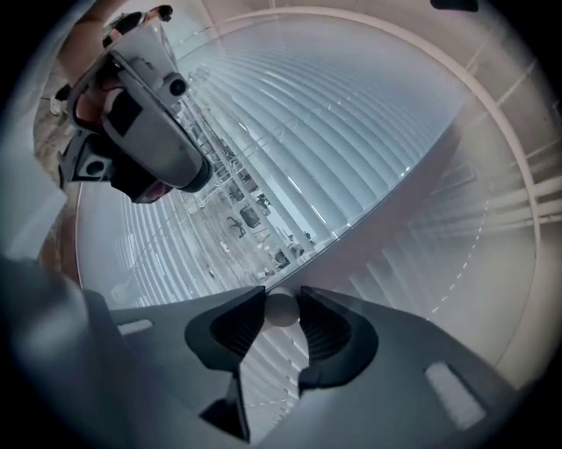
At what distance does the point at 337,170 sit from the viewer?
0.164m

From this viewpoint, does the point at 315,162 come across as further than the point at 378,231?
Yes

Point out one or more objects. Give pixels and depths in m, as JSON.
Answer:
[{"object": "pale round wand", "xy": [281, 309], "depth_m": 0.108}]

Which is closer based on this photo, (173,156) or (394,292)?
(173,156)

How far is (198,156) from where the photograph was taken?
0.209 ft

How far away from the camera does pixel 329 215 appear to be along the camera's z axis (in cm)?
15.4

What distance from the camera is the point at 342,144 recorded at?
0.170 m

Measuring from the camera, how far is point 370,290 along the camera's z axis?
0.123m

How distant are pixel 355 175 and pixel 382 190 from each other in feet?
0.137

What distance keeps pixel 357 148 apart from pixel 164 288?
1.269ft

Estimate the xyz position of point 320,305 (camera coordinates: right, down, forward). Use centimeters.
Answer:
(2.3, 5.0, 7.0)

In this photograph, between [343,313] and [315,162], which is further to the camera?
[315,162]

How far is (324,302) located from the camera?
0.226 feet

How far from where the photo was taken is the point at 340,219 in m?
0.150

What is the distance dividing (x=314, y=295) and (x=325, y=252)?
0.157 ft

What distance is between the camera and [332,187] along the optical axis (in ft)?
0.528

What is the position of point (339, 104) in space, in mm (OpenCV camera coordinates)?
(104, -214, 182)

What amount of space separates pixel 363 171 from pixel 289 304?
185mm
